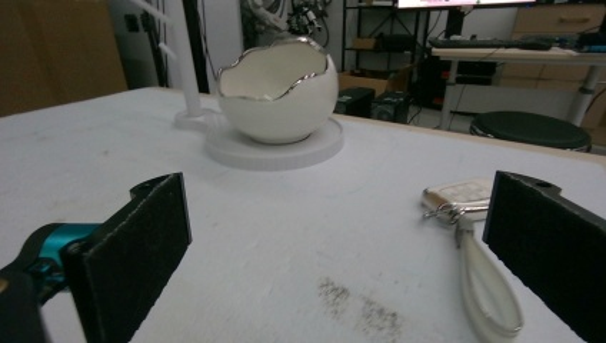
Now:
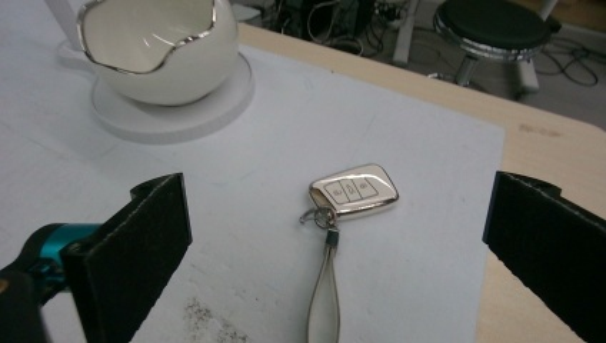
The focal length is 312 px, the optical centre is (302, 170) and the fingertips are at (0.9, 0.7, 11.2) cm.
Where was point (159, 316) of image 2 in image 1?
[291, 292]
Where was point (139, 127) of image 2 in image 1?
[251, 155]
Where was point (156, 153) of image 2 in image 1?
[265, 176]
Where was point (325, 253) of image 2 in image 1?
[460, 242]
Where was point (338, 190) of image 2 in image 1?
[455, 193]
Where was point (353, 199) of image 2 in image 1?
[473, 199]
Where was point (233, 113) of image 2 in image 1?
[332, 150]
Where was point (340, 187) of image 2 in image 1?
[457, 191]
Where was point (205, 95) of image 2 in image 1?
[307, 135]
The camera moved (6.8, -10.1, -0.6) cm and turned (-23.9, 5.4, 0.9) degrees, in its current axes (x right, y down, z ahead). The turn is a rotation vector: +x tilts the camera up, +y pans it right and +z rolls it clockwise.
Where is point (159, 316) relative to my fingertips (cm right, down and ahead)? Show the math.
Match in image 1: (291, 292)
Lens distortion: small
Without the rotation = (291, 292) rotated by (23.9, -5.4, -0.9) degrees = (264, 157)
Shift in y = 157 − 316 = -159 px
Pixels from centre = 157 − 170 = -13 px
Depth = (focal length × move down − pixels from centre × move ahead) / shift = (312 × (-10.1) − (-13) × (-0.6)) / (-159) = (-3151.2 − 7.8) / (-159) = -3159 / (-159) = 19.9 cm
Right of the camera = (x − centre x) × depth / focal length = (159 − 302) × 19.9 / 312 = -9.1 cm
Down from the camera = (y − centre y) × depth / focal length = (316 − 170) × 19.9 / 312 = 9.3 cm
Offset = (right, down, depth) − fingertips = (-9.1, 9.3, 19.9) − (0.9, 0.7, 11.2) = (-10.0, 8.6, 8.7) cm
Would closing now pinch that exact spot? no
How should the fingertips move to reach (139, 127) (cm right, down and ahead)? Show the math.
Match in image 1: (251, 155)
Lens distortion: small
Without the rotation = (251, 155) rotated by (23.9, -5.4, -0.9) degrees = (210, 13)
Shift in y = 13 − 127 = -114 px
Pixels from centre = 13 − 170 = -157 px
Depth = (focal length × move down − pixels from centre × move ahead) / shift = (312 × (-10.1) − (-157) × (-0.6)) / (-114) = (-3151.2 − 94.2) / (-114) = -3245.4 / (-114) = 28.5 cm
Right of the camera ≈ -15.1 cm
Down from the camera ≈ -4.0 cm
Offset = (right, down, depth) − fingertips = (-15.1, -4.0, 28.5) − (0.9, 0.7, 11.2) = (-16.0, -4.7, 17.3) cm
Would closing now pinch that exact spot? no
